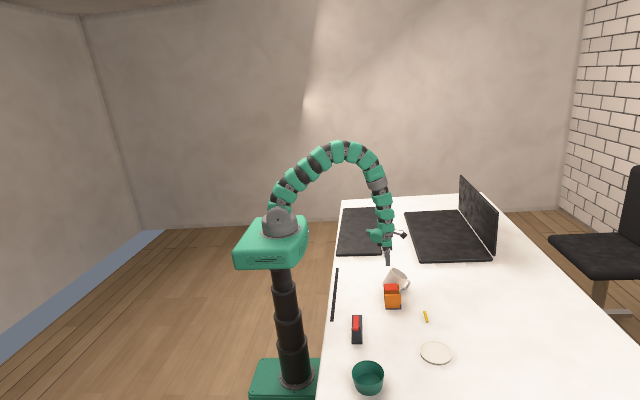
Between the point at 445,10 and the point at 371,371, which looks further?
the point at 445,10

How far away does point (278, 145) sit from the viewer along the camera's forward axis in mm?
4184

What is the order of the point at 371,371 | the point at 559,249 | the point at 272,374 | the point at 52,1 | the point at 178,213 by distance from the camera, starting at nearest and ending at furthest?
the point at 371,371, the point at 272,374, the point at 559,249, the point at 52,1, the point at 178,213

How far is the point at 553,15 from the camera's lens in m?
3.44

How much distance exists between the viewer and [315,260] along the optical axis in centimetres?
354.0

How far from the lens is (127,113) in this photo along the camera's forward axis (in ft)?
13.91

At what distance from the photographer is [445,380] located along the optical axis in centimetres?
117.2

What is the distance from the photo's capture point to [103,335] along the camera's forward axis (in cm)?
275.2

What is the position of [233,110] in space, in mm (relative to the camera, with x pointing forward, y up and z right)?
(4095, 1054, -1019)

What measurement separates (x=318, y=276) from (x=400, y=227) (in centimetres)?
120.0

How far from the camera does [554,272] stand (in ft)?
5.52

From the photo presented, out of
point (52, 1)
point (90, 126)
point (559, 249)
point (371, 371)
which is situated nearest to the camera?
point (371, 371)

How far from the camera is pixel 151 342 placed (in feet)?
8.59

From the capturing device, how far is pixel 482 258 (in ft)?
5.98

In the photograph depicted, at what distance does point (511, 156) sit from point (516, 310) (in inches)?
117.67

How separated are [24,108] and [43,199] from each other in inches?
33.67

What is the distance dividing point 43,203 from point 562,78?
5360 millimetres

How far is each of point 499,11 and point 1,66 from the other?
4.65 meters

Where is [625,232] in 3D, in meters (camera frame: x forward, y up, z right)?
(2.294, -0.214, 2.016)

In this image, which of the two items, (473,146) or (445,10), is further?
(473,146)

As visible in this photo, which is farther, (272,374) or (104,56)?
(104,56)

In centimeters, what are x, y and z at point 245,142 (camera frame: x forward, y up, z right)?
(421.3, 69.7, -90.3)

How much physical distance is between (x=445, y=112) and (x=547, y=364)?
10.294 ft
